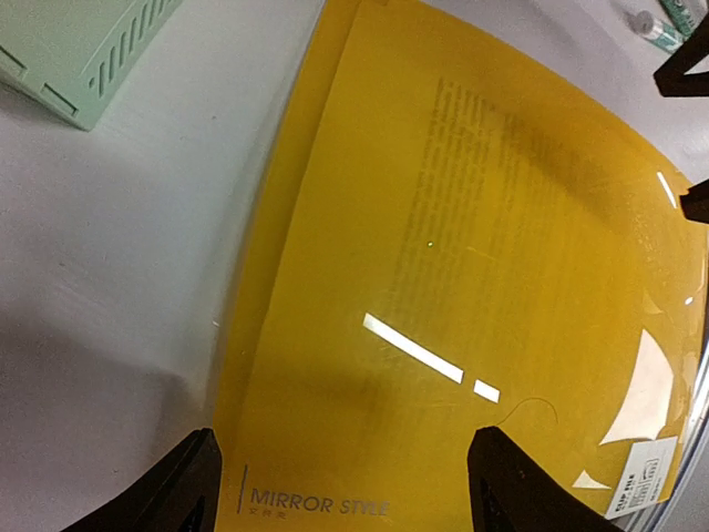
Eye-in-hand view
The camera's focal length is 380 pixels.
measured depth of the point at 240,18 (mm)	125
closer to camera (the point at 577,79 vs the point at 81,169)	point at 81,169
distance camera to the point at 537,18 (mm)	158
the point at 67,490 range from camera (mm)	110
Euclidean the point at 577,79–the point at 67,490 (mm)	322
